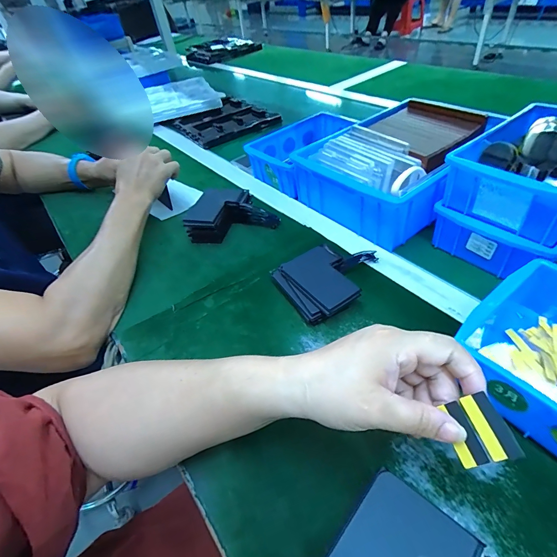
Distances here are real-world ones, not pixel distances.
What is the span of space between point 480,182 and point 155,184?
0.428 metres

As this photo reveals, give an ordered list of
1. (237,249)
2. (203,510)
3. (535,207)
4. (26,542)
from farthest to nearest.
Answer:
(237,249), (535,207), (203,510), (26,542)

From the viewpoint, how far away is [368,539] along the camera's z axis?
0.639 ft

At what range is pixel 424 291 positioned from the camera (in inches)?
15.38

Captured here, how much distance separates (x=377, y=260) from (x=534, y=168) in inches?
7.51

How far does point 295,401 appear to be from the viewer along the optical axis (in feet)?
0.699

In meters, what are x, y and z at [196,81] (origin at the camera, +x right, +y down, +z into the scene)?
(-0.286, -0.684, 1.157)

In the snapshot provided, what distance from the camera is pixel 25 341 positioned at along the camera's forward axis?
1.091ft

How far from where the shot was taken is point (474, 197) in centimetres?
36.6

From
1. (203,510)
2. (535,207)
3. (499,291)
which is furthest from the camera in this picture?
(535,207)

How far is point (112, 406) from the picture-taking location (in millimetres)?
255

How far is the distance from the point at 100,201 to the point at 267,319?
1.654 ft

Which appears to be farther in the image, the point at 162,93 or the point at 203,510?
the point at 162,93

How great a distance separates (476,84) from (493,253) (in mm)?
770

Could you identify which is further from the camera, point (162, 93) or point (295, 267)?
point (162, 93)

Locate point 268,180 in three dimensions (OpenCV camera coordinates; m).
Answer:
(-0.019, -0.178, 0.603)

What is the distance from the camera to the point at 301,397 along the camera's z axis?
0.687 feet

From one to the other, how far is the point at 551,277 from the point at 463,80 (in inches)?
33.22

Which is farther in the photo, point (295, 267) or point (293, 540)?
point (295, 267)

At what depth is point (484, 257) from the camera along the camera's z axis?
0.389m

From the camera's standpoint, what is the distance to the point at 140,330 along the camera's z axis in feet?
1.288

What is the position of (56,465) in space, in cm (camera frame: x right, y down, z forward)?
(-16.1, 13.6, 24.1)

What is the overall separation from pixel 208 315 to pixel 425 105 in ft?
1.703
